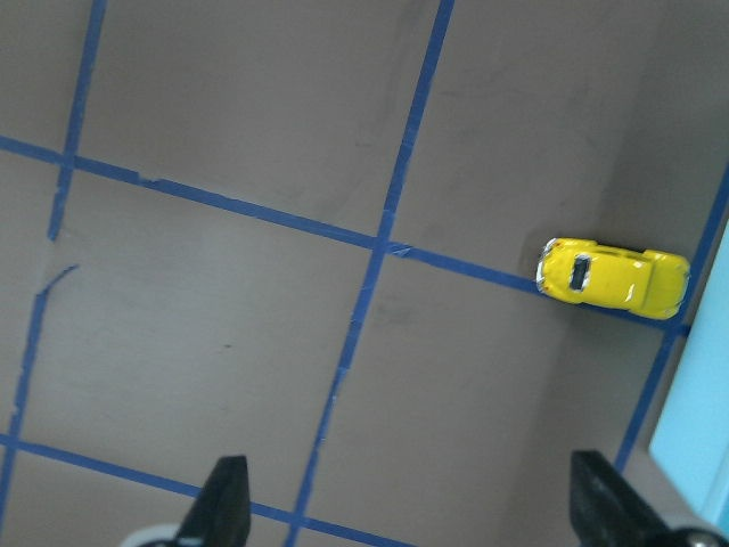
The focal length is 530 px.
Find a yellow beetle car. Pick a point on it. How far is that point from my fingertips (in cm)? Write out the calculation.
Where the fingertips would meet: at (407, 467), depth ≈ 16.0 cm
Yellow beetle car: at (644, 284), depth ≈ 37.1 cm
Ahead = object depth - fingertip depth = 37.1 - 16.0 = 21.1 cm
Right of the fingertips ≈ 18.1 cm
Down from the fingertips ≈ -5.0 cm
Total distance = √(ahead² + right² + down²) = √(21.1² + 18.1² + (-5.0)²) = 28.2 cm
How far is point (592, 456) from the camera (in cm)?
13.9
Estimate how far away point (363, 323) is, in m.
0.414
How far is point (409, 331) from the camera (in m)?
0.415
